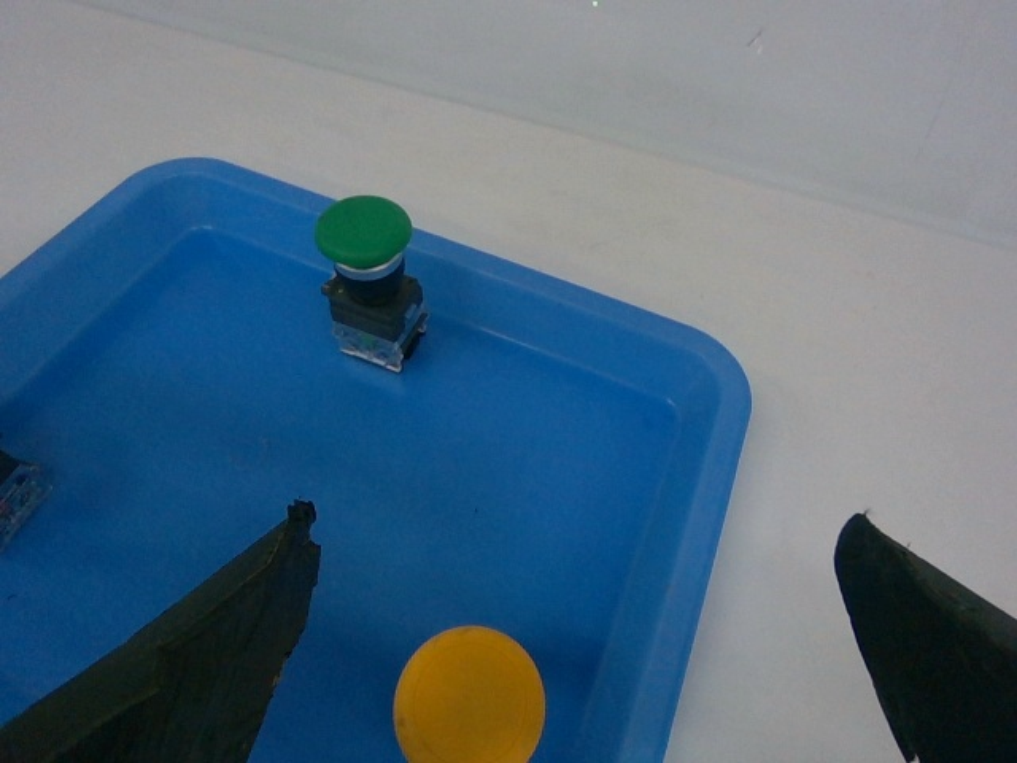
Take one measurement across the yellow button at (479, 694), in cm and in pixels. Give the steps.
True span ≈ 3.7 cm
Endpoints: (394, 694), (544, 694)
Span in pixels = 544 - 394 = 150 px
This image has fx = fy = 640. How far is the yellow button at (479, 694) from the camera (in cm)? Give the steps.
Distance from the camera = focal length × true span / span in pixels = 640 × 3.7 / 150 = 15.8 cm
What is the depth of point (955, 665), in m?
0.076
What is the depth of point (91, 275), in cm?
30.4
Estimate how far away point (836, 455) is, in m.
0.297
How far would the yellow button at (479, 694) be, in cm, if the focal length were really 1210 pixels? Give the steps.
Distance from the camera = focal length × true span / span in pixels = 1210 × 3.7 / 150 = 29.8 cm
